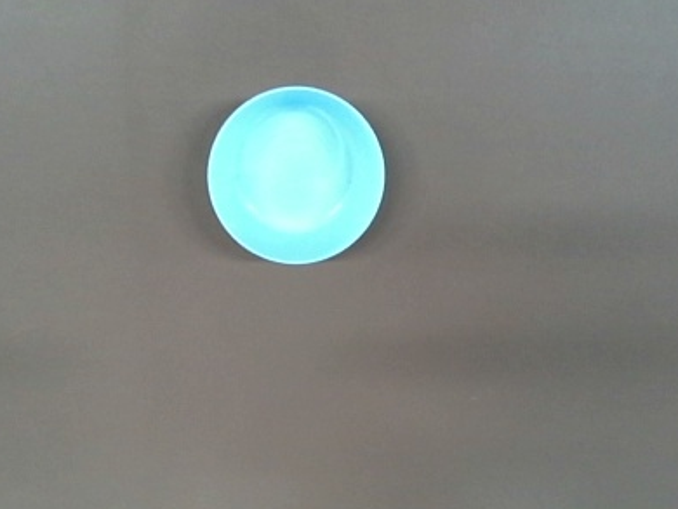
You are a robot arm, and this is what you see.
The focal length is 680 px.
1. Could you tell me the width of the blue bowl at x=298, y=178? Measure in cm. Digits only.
12.3
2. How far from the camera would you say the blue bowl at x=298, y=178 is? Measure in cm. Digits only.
49.8
